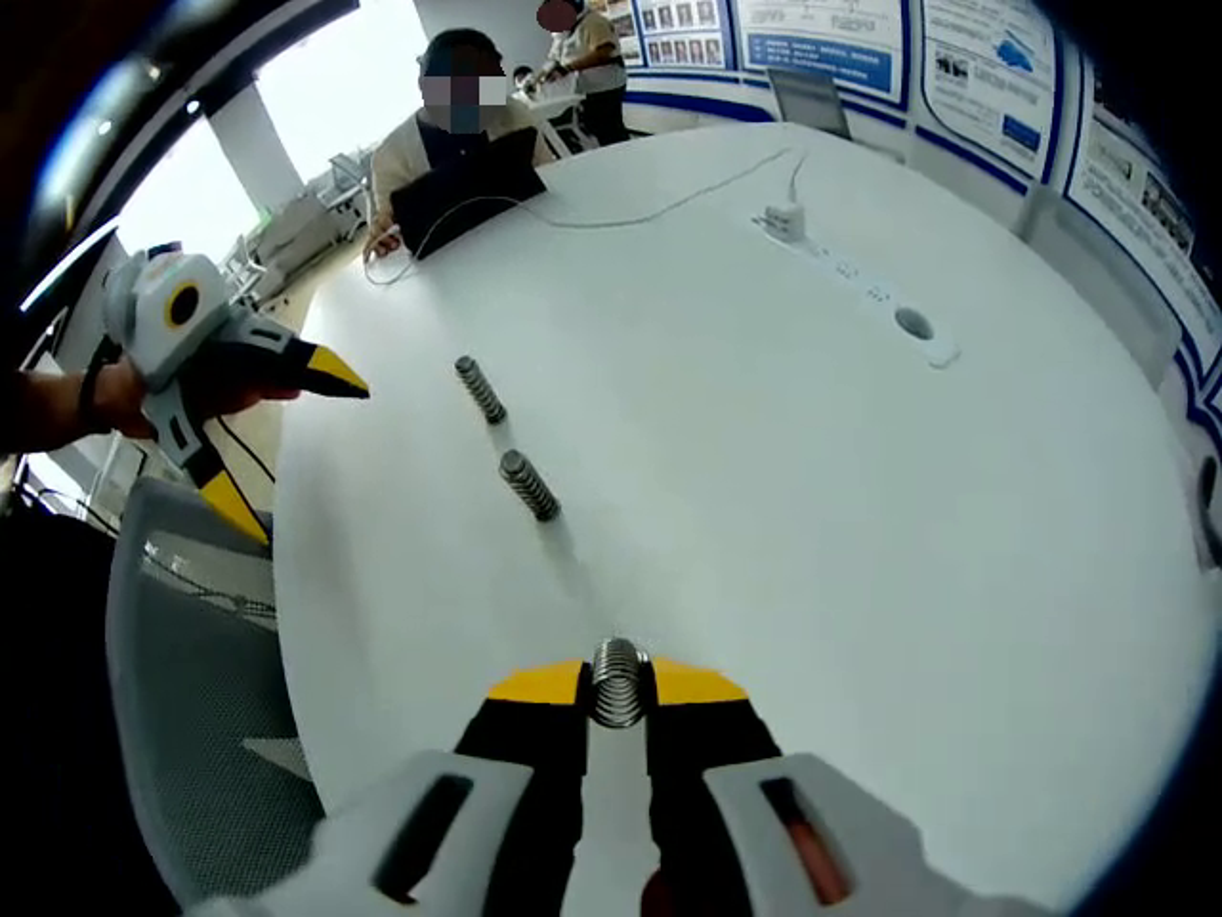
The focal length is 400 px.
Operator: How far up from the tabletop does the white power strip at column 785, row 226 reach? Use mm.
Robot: 33 mm
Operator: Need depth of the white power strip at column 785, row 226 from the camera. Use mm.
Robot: 320 mm
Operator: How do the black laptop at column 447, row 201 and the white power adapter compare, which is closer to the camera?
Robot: the white power adapter
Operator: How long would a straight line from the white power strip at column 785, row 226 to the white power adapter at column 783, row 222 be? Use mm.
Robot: 4 mm
